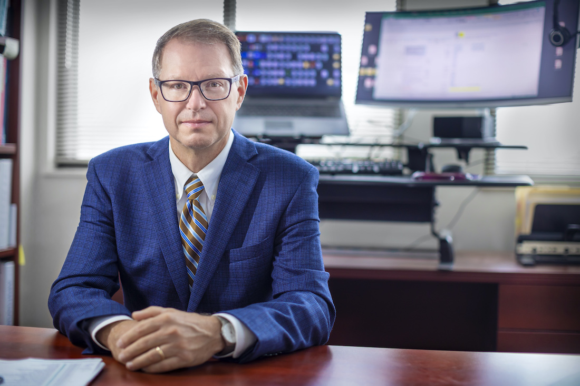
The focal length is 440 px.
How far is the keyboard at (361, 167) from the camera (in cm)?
172.0
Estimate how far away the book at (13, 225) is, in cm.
196.0
